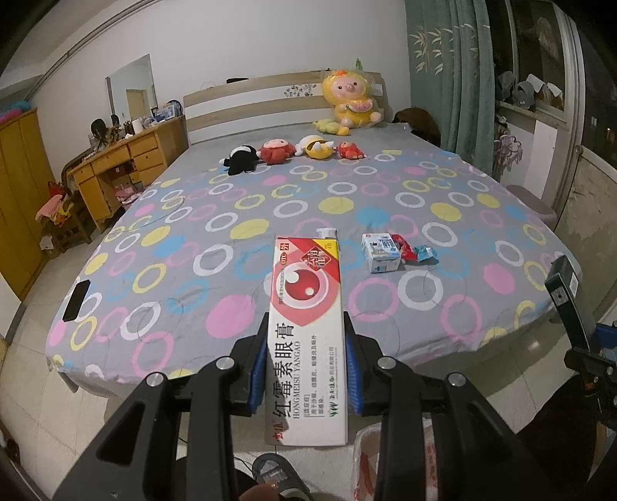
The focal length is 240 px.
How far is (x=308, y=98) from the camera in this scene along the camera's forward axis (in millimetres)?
1677

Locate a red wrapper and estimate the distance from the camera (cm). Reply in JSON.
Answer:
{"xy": [405, 249], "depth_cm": 48.0}

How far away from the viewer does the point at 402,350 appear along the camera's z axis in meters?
0.34

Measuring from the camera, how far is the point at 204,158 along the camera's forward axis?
1350mm

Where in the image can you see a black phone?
(76,301)

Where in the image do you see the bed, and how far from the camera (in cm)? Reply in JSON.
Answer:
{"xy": [193, 247], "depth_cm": 60.6}

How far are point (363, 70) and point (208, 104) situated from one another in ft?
4.63

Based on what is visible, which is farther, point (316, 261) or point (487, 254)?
point (487, 254)

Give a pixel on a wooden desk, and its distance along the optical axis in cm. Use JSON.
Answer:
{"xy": [123, 166], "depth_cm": 155.7}

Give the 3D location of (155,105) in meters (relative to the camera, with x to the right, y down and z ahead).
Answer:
(-1.426, -1.453, 1.548)

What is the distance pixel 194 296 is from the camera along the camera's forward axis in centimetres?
46.5

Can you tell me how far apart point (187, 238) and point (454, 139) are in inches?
65.76

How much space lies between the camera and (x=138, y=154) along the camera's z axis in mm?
1393

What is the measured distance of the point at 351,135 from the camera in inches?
57.03

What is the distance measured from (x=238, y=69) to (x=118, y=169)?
1.41 meters

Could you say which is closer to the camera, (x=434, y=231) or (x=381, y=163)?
(x=434, y=231)

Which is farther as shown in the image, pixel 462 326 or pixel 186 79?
pixel 186 79

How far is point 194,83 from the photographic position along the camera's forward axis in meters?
1.51

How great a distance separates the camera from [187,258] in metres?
0.57

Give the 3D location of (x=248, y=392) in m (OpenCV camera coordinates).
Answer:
(-0.019, 0.044, 0.068)

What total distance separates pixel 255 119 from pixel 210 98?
1.541 feet

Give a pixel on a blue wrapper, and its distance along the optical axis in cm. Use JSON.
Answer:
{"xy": [426, 254], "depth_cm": 47.2}
